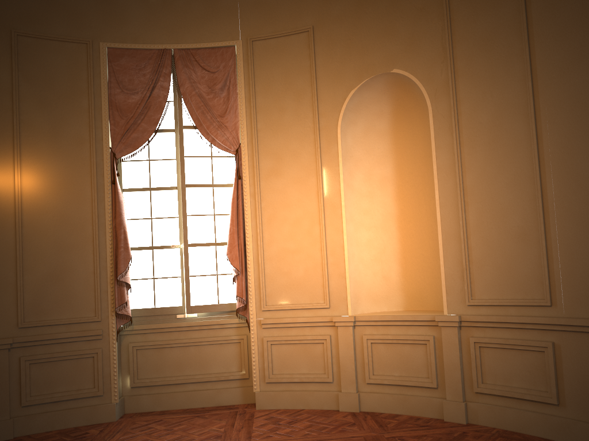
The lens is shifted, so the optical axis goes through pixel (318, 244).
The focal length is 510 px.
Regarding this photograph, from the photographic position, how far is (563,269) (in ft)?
11.9

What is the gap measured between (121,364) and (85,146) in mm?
2225

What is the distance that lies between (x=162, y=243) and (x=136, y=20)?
2.31 metres

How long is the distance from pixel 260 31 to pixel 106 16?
1574 millimetres

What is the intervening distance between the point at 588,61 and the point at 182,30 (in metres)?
3.87

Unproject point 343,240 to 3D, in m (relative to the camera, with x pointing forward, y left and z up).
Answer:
(4.91, -0.25, 0.04)

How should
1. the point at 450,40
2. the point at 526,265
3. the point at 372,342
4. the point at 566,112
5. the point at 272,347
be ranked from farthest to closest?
the point at 272,347
the point at 372,342
the point at 450,40
the point at 526,265
the point at 566,112

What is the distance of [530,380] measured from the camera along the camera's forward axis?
3859 millimetres

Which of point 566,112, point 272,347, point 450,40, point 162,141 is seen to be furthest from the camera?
point 162,141

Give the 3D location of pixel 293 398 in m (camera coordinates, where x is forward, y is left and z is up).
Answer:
(4.97, 0.24, -1.51)

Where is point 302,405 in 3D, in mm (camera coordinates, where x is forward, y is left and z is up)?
(4949, 153, -1571)

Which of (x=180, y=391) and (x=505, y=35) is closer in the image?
(x=505, y=35)

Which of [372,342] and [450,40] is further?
[372,342]

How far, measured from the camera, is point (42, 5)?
4984 millimetres

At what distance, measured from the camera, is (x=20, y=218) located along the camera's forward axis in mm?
4738

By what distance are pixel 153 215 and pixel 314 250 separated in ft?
5.83

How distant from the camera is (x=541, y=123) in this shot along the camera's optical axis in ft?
12.3

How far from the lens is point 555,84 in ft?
12.0

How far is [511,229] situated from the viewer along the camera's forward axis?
3965mm

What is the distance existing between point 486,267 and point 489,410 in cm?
115

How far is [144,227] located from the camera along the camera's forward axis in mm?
5349

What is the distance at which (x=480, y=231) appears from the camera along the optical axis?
416 centimetres

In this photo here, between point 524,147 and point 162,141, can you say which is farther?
point 162,141
